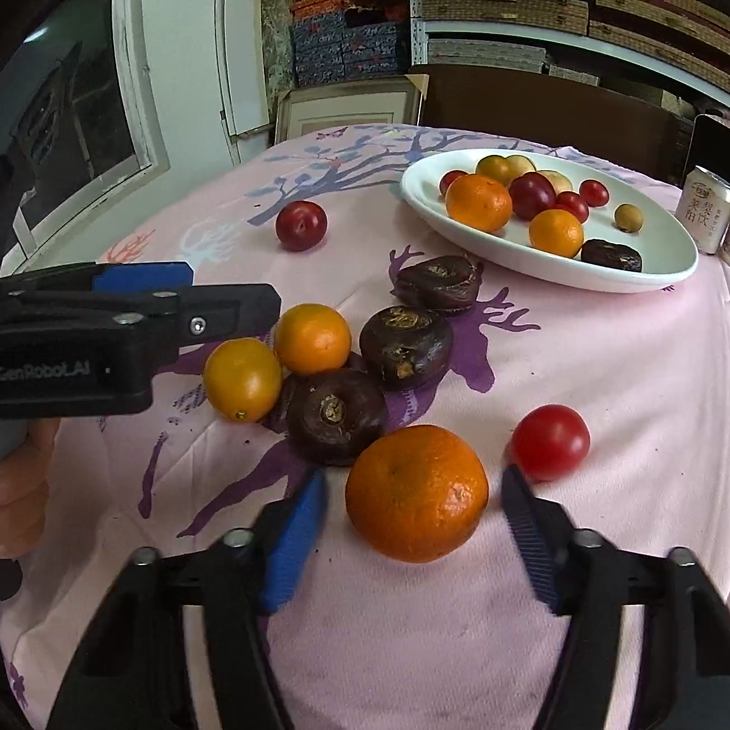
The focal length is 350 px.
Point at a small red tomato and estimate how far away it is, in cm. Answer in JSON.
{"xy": [548, 445], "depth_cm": 11.8}
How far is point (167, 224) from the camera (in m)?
0.291
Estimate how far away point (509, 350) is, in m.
0.168
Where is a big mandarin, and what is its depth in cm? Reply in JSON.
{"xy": [417, 490], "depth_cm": 9.4}
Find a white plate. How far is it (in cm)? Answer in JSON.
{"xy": [666, 249], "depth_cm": 22.0}
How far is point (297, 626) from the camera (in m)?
0.095
